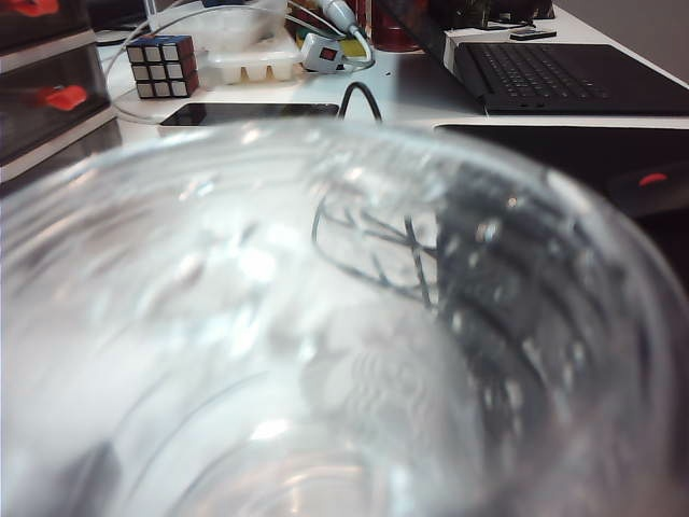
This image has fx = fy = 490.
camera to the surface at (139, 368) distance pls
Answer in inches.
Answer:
9.5 in
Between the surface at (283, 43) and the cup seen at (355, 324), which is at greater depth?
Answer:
The surface at (283, 43)
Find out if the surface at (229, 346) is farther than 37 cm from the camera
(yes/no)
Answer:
No
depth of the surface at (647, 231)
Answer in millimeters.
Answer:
292 mm
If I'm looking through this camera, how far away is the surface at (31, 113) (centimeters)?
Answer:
27.9 cm
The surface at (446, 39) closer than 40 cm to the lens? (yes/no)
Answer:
No
